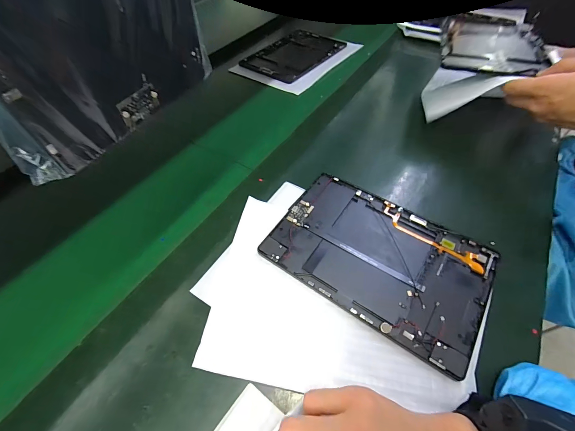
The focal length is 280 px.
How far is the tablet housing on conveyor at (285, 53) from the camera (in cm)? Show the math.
Endpoints: (238, 64), (346, 44)
Real span ≈ 26.8 cm
Span in the image = sqrt((346 - 238)^2 + (64 - 44)^2) = 110 px
Distance from the camera = focal length * real span / span in the image = 280 * 26.8 / 110 = 68.2 cm
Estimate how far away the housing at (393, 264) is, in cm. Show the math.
Endpoints: (292, 204), (484, 320)
Real span ≈ 26.1 cm
Span in the image = sqrt((484 - 292)^2 + (320 - 204)^2) = 224 px
Distance from the camera = focal length * real span / span in the image = 280 * 26.1 / 224 = 32.6 cm
